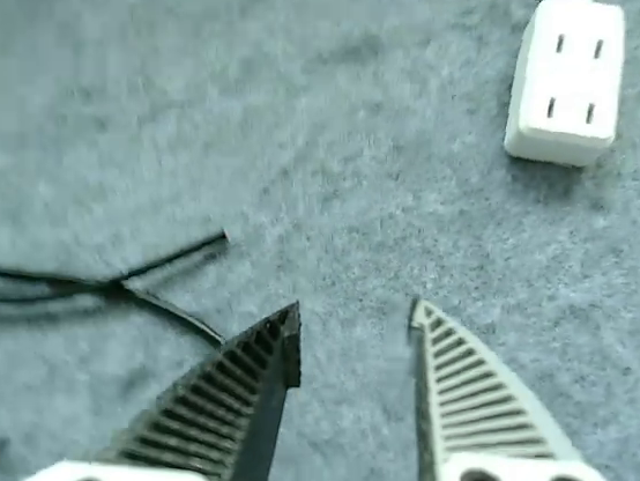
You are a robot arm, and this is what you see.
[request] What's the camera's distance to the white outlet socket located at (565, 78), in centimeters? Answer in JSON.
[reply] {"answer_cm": 16.3}
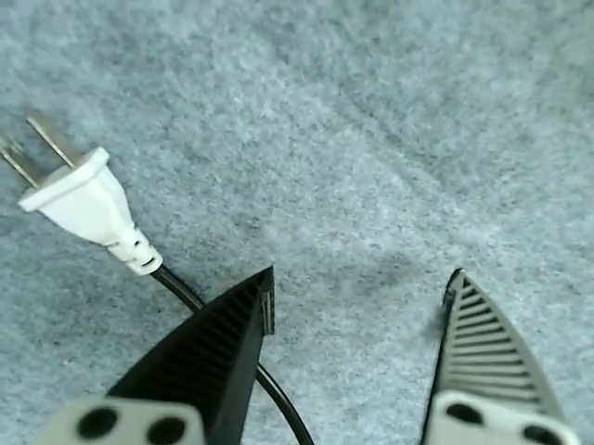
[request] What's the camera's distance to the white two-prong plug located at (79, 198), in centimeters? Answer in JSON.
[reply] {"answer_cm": 10.9}
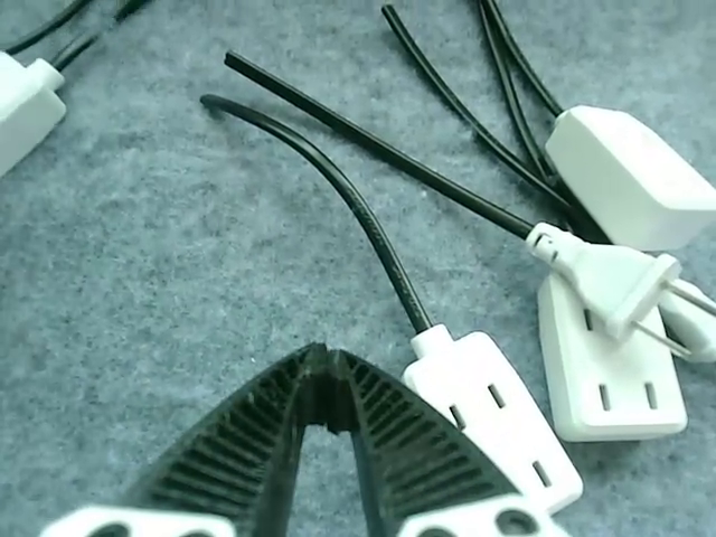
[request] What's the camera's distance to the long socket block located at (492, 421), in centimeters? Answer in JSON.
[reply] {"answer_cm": 13.5}
